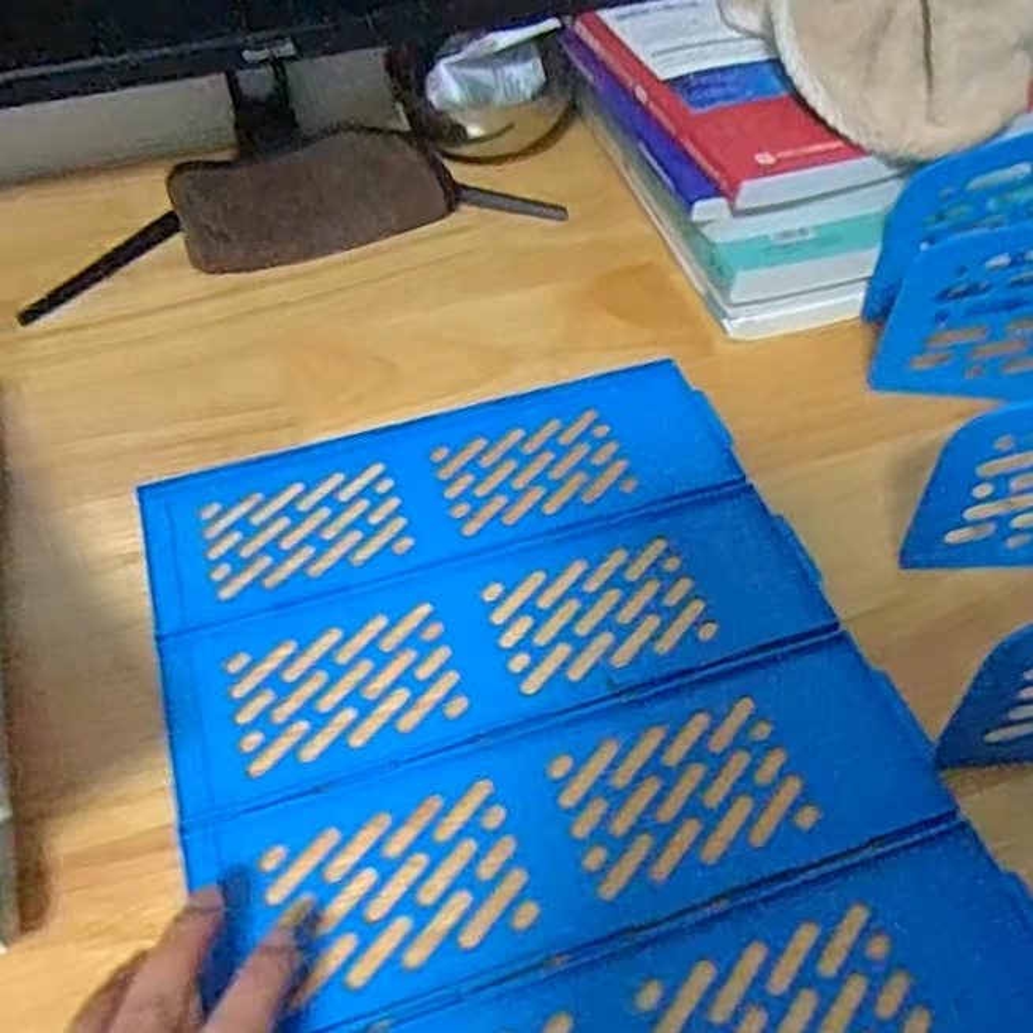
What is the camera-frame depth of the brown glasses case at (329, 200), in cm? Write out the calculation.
Edges: (180, 226), (448, 170)
Actual span across the line of sight ≈ 14.8 cm
Span in the image = √((448 − 180)² + (226 − 170)²) = 274 px
Focal length ≈ 970 px
Depth = focal length × actual span / span in the image = 970 × 14.8 / 274 = 52.4 cm
